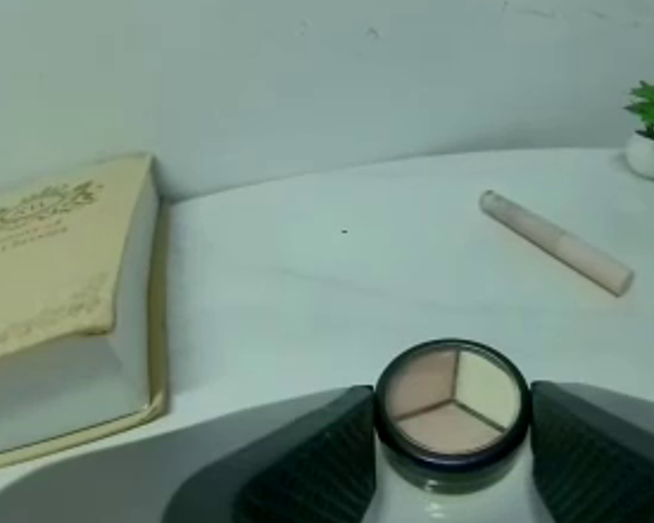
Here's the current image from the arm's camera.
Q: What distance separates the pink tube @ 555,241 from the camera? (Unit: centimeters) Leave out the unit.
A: 18.0
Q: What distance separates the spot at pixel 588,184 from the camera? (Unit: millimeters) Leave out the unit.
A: 262
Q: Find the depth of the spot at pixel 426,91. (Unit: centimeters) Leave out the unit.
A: 33.1
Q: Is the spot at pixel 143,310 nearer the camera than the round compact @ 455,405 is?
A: no
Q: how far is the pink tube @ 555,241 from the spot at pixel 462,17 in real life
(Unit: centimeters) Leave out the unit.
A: 26.6
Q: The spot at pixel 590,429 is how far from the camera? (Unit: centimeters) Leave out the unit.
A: 6.1
